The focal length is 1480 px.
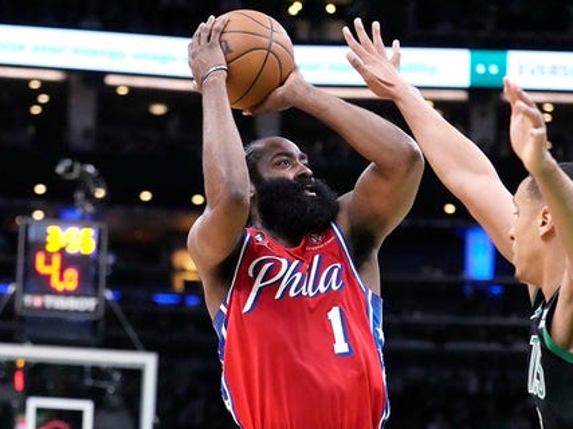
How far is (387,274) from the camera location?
27967 millimetres

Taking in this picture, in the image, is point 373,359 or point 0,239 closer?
point 373,359

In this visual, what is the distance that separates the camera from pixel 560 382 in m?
3.79

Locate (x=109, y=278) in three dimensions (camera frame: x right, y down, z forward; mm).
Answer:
(-3208, 1155, 26852)

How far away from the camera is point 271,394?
4.69 meters

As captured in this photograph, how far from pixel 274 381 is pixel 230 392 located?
0.22 m

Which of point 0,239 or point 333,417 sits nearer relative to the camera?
point 333,417

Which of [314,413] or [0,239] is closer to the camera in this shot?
[314,413]

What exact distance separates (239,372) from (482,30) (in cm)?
2238

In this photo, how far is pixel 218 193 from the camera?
4611 millimetres

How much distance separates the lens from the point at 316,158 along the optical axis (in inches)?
1018

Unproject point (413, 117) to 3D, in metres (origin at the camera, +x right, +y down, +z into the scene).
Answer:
(0.42, -0.32, 4.91)

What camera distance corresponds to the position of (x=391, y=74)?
494cm

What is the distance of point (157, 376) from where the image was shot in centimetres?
2461

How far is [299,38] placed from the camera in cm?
2639

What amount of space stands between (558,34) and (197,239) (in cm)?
2259

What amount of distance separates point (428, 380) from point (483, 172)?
67.5 ft

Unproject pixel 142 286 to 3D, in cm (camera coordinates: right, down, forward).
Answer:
(-261, 131, 2697)

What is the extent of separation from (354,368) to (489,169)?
2.67ft

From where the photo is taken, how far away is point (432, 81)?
82.9 feet

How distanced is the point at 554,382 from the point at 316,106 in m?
1.47
